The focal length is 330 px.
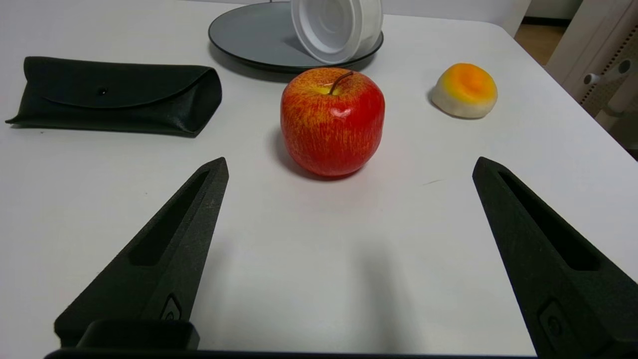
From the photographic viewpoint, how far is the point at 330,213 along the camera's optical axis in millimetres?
236

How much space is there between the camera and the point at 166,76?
0.970 feet

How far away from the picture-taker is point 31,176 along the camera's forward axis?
24.5cm

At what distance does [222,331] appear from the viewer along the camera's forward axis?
0.17 m

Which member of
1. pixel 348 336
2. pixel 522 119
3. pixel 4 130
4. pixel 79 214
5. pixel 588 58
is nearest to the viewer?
pixel 348 336

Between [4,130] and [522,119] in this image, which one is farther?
[522,119]

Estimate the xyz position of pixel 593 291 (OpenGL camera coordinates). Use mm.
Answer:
(60, -24, -71)

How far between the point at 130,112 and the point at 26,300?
0.16 meters

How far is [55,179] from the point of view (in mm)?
244

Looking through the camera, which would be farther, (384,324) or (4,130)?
(4,130)

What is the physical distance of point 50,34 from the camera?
1.431 ft

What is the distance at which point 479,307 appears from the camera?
0.19 meters

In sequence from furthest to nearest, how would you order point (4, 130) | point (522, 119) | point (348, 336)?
point (522, 119)
point (4, 130)
point (348, 336)

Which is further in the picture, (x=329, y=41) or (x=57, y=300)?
(x=329, y=41)

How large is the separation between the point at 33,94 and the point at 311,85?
25.2 centimetres

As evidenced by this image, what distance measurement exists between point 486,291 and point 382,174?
11.5cm

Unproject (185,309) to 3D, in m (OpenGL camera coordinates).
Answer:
(-0.037, -0.034, -0.088)

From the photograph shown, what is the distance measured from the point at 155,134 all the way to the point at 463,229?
26.9 cm

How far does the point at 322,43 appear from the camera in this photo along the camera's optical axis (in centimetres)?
41.0

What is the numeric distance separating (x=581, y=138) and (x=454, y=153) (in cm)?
15.2

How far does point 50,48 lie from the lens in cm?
40.4

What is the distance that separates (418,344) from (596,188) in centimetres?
22.6

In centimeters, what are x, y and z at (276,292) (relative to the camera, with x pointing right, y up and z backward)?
(-2.6, -6.3, -18.8)
